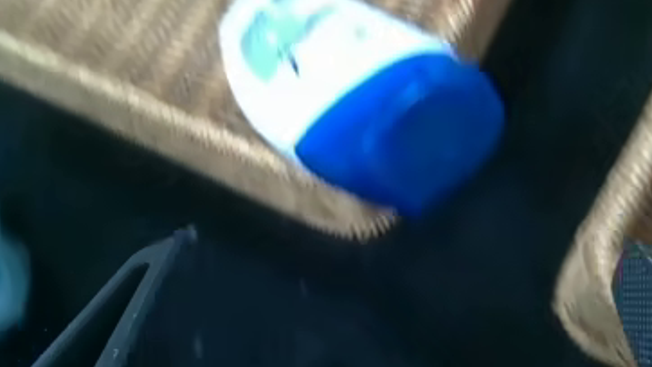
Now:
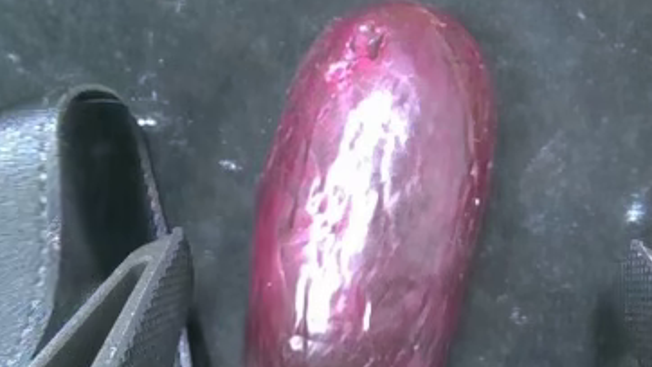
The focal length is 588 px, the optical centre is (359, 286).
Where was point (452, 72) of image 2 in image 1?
out of view
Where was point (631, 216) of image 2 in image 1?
out of view
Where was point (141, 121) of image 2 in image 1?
out of view
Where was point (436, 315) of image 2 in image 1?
out of view
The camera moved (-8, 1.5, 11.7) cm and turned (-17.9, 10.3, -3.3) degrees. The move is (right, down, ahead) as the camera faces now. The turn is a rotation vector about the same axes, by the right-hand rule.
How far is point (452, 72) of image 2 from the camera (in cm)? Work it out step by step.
Match in image 1: out of view, so can't triangulate
Estimated depth ~ 10.8 cm
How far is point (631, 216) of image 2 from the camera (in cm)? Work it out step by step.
Match in image 1: out of view, so can't triangulate
Estimated depth ~ 14.2 cm
